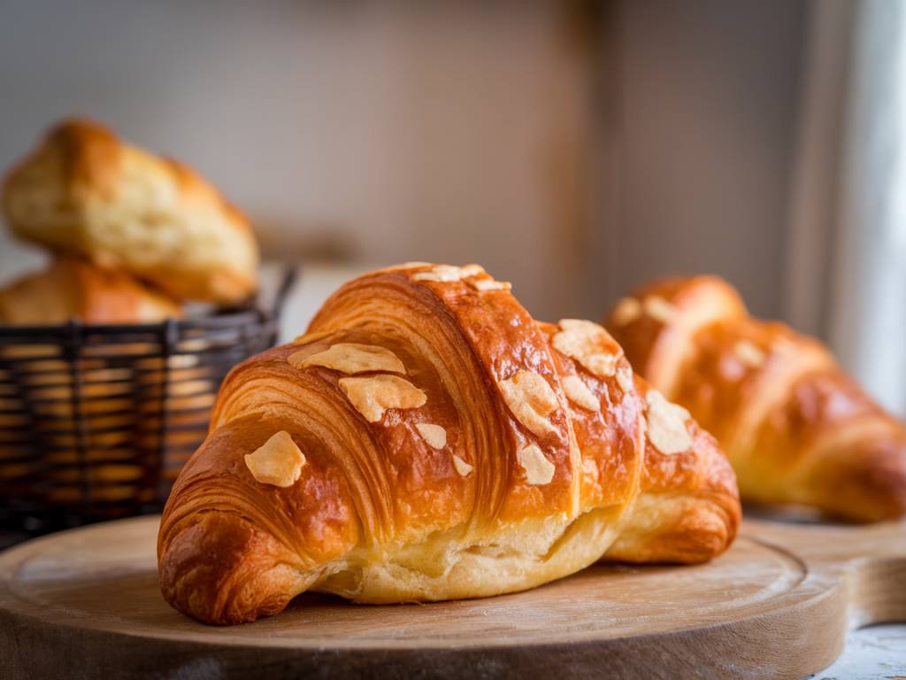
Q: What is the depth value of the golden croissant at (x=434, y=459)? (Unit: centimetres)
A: 35.0
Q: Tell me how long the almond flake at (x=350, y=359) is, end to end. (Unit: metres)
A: 0.028
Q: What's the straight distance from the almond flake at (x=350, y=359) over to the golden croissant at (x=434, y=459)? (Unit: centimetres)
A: 3.3
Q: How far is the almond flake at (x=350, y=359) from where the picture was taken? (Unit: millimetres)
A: 364
